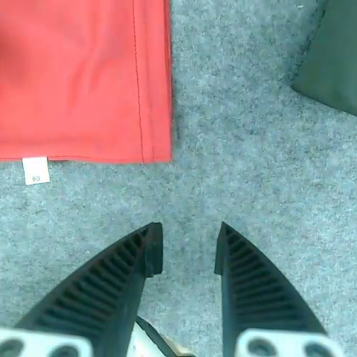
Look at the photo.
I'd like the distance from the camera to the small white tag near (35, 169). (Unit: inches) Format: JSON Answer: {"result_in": 8.7}
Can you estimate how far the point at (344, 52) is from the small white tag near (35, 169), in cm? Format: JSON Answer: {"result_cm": 20.1}
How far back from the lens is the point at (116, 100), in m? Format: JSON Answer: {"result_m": 0.209}
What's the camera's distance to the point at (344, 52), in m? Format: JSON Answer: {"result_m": 0.190}
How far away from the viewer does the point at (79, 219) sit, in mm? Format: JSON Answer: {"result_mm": 230}
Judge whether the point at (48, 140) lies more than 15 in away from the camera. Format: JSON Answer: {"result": false}
